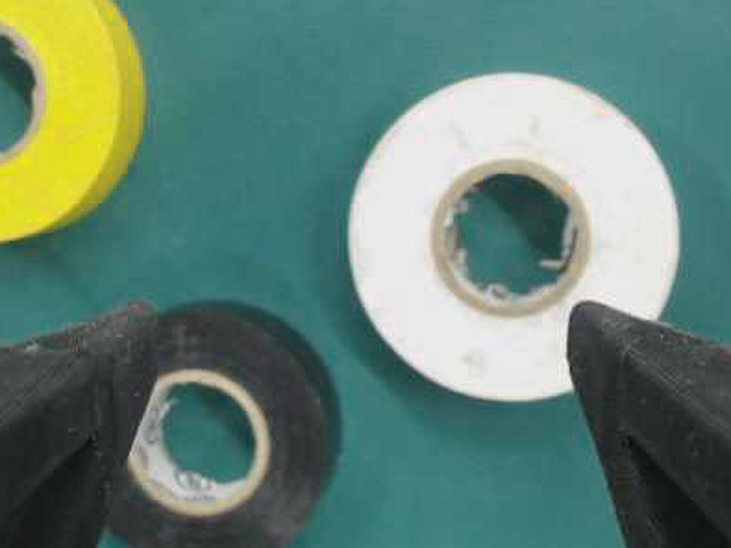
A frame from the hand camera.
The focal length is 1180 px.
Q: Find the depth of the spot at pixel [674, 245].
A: 27 centimeters.
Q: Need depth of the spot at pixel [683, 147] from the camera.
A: 28 centimeters.
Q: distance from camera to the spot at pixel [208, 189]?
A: 30 centimeters.
